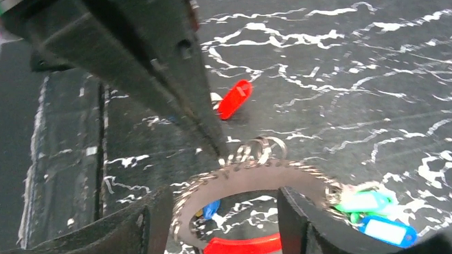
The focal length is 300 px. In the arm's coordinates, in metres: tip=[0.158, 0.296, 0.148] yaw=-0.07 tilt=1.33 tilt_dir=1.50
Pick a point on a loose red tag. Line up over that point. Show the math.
Loose red tag: at (233, 98)
Going straight down, the gripper lands at: (233, 237)
Offset right in the image ≈ 0.002 m
Offset up in the image ≈ 0.138 m
Image right, in the arm's axes = (cos(yaw), sin(yaw)) = (cos(-0.07), sin(-0.07)) = (0.998, -0.070)
Image up, in the arm's axes = (-sin(yaw), cos(yaw)) = (0.070, 0.998)
Move = offset right × image right + offset up × image up = 0.002 × (0.998, -0.070) + 0.138 × (0.070, 0.998) = (0.012, 0.138) m
Target = tip + move = (0.158, 0.296) + (0.012, 0.138) = (0.170, 0.434) m
Distance to move = √(0.012² + 0.138²) = 0.139 m
Already lined up (within 0.02 m)? 0.139 ≥ 0.02, so no
